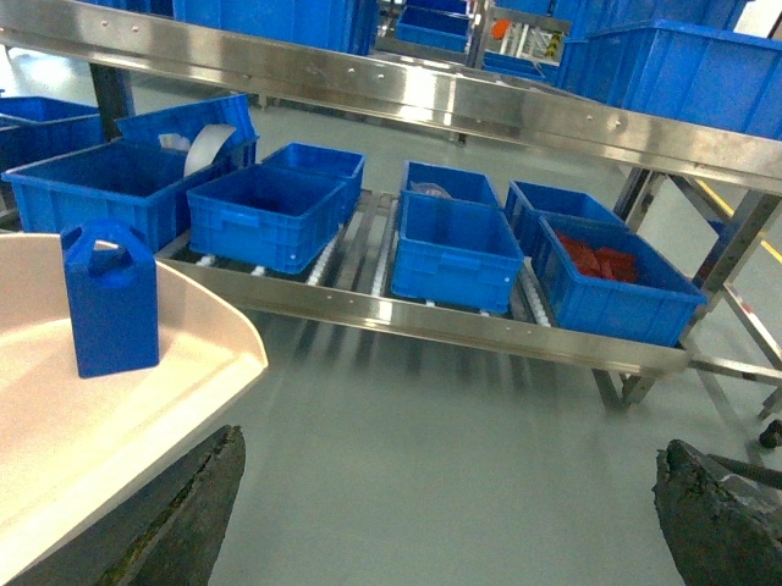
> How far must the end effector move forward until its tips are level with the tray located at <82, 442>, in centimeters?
10.2
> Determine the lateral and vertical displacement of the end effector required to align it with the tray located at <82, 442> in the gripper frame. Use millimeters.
173 left and 118 down
